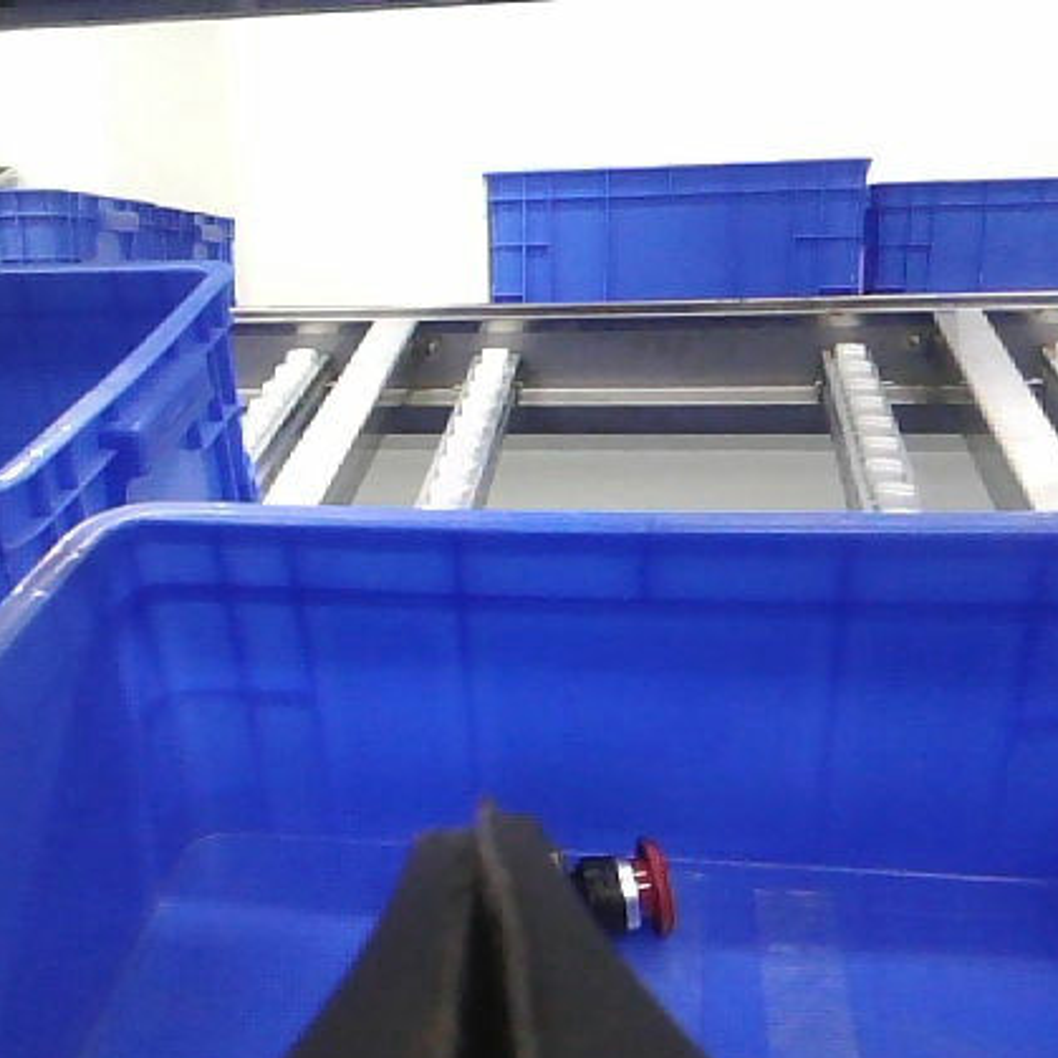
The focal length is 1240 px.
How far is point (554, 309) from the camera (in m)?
1.141
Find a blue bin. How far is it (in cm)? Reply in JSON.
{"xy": [943, 758], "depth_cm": 47.8}
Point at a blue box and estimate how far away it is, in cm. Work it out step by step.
Position in the image: (700, 228)
Endpoints: (490, 238), (863, 226)
Span in pixels = sqrt((863 - 490)^2 + (238 - 226)^2) = 373 px
Actual span ≈ 42.8 cm
Distance = focal length * actual span / span in pixels = 1240 * 42.8 / 373 = 142.3 cm
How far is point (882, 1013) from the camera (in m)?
0.458
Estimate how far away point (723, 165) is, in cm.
142.5
